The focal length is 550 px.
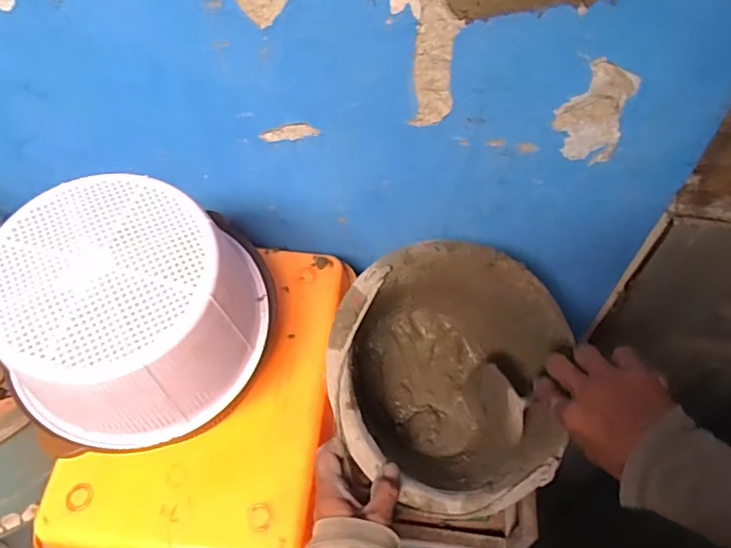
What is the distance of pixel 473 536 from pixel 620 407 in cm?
24.6

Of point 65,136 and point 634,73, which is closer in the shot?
point 634,73

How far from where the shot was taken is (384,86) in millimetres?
528

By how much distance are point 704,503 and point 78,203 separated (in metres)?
0.491

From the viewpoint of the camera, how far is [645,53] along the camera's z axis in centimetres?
47.4

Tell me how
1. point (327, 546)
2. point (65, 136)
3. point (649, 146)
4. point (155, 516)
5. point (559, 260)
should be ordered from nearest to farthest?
point (327, 546) → point (155, 516) → point (649, 146) → point (65, 136) → point (559, 260)

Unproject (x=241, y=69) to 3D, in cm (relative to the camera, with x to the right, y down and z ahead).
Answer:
(-12.0, -19.8, 53.3)

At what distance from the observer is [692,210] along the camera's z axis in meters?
0.636

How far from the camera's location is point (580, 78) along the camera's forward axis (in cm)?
50.4

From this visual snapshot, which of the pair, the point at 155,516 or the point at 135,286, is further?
the point at 155,516

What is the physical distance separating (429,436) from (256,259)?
10.72 inches

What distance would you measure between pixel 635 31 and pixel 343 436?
1.397ft

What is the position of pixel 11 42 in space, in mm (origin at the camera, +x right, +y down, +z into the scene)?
(-346, -227, 539)

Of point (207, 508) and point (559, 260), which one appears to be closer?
point (207, 508)

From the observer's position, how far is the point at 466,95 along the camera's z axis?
0.529m

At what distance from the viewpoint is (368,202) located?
25.74 inches

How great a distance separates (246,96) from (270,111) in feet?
0.090

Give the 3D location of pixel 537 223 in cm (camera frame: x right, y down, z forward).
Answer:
(20.2, -5.9, 64.5)

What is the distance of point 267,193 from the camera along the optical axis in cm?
64.8

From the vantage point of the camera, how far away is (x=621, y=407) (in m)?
0.415

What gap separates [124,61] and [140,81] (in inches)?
0.89

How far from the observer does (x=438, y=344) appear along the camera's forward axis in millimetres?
677

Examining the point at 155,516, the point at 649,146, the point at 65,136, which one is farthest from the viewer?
the point at 65,136
